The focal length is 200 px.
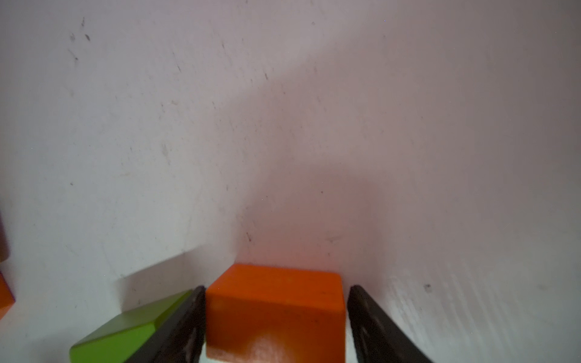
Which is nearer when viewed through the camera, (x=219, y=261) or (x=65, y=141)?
(x=219, y=261)

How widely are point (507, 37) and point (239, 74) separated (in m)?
0.125

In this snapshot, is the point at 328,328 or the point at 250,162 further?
the point at 250,162

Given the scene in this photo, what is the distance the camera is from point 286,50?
10.9cm

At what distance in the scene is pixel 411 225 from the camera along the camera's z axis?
0.324 feet

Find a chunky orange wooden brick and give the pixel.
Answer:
(273, 301)

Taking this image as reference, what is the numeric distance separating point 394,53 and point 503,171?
6.9cm

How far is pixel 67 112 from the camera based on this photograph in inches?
5.61

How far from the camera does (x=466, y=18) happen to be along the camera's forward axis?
91mm

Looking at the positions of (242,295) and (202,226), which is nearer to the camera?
(242,295)

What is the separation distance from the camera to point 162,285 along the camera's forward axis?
0.127 meters

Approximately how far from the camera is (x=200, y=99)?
0.392 feet

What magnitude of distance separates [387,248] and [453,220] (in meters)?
0.032

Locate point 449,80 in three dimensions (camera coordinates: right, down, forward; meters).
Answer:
(0.077, -0.043, 0.093)

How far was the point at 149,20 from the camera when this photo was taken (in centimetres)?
12.7

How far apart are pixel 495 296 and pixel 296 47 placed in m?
0.145

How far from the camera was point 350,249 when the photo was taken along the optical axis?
106mm

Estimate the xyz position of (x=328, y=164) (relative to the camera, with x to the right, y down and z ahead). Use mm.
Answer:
(24, -8, 106)
